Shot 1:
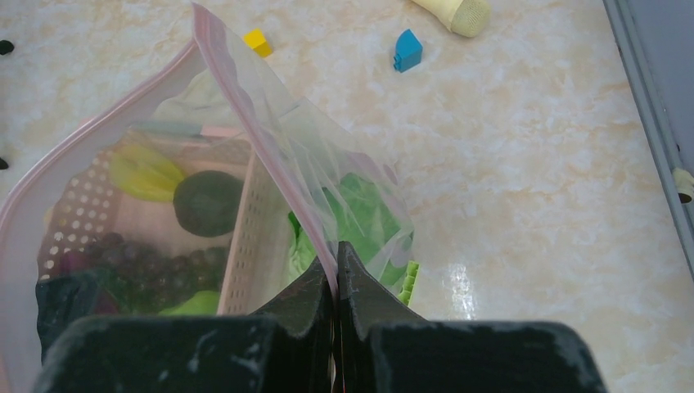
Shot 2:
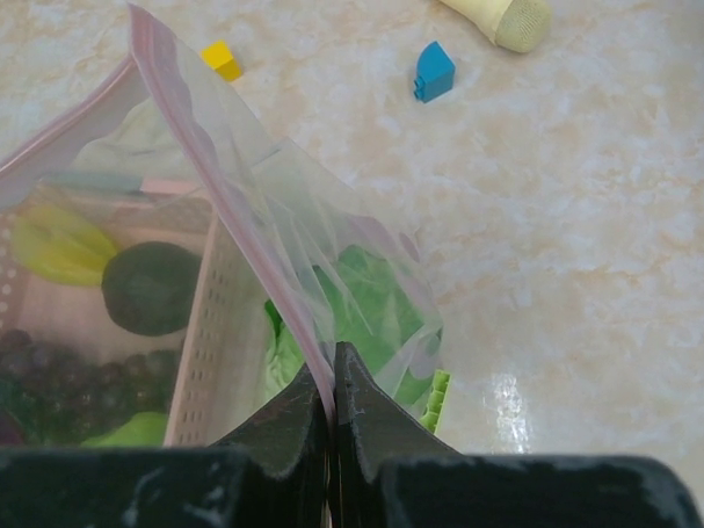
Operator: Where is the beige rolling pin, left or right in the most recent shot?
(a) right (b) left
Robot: a
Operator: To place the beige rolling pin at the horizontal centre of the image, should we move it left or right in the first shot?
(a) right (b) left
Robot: b
